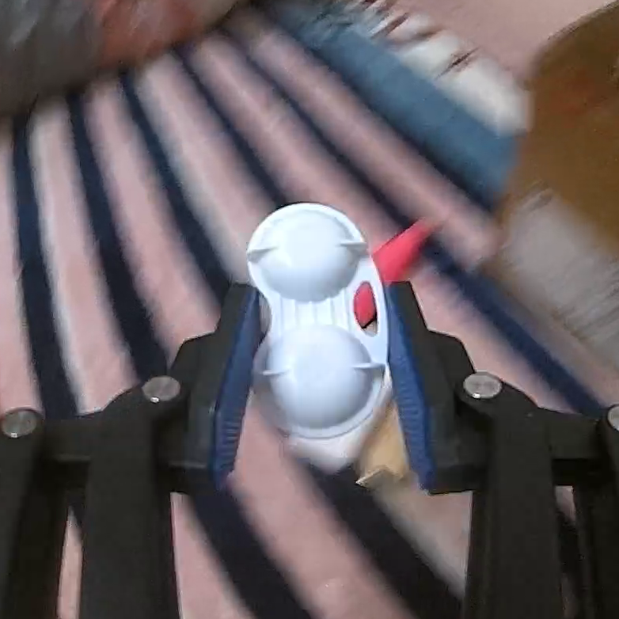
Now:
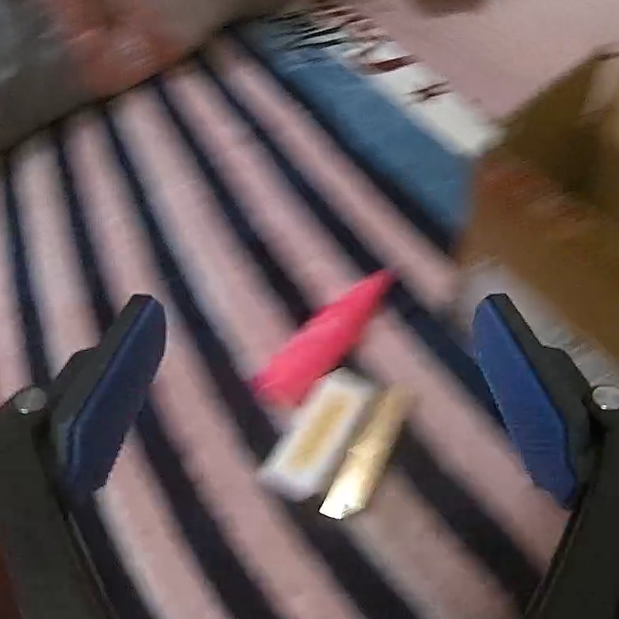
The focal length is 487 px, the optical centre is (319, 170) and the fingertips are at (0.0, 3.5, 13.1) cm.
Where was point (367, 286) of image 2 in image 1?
[403, 239]
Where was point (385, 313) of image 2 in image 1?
[422, 268]
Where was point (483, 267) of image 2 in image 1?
[527, 215]
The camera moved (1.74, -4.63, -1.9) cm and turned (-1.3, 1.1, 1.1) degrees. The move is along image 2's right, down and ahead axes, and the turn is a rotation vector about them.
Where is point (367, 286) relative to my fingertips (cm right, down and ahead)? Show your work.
Match in image 1: (403, 239)
Lens distortion: small
Corrected for the turn = (403, 239) rotated by (1.3, -1.1, -1.1) degrees = (394, 226)
Disparity in y = 226 - 286 = -60 px
Pixels from centre = 226 - 170 = 56 px
Depth = (focal length * move down - pixels from centre * move ahead) / disparity = (487 * (-4.63) - 56 * (-1.9)) / (-60) = (-2254.81 - (-106.4)) / (-60) = -2148.41 / (-60) = 35.8 cm
Right of the camera ≈ 3.6 cm
Down from the camera ≈ 8.8 cm
From the fingertips = (right, down, depth) - fingertips = (3.6, 8.8, 35.8) - (0.0, 3.5, 13.1) = (3.6, 5.3, 22.7) cm
Between the fingers? no
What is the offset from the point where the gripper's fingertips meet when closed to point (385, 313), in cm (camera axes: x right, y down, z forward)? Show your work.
Match in image 1: (422, 268)
Lens distortion: small
Corrected for the turn = (422, 268) rotated by (1.3, -1.1, -1.1) degrees = (414, 254)
Disparity in y = 254 - 313 = -59 px
Pixels from centre = 254 - 170 = 84 px
Depth = (focal length * move down - pixels from centre * move ahead) / disparity = (487 * (-4.63) - 84 * (-1.9)) / (-59) = (-2254.81 - (-159.6)) / (-59) = -2095.21 / (-59) = 35.5 cm
Right of the camera ≈ 5.0 cm
Down from the camera ≈ 10.8 cm
From the fingertips = (right, down, depth) - fingertips = (5.0, 10.8, 35.5) - (0.0, 3.5, 13.1) = (5.0, 7.3, 22.4) cm
Between the fingers? no
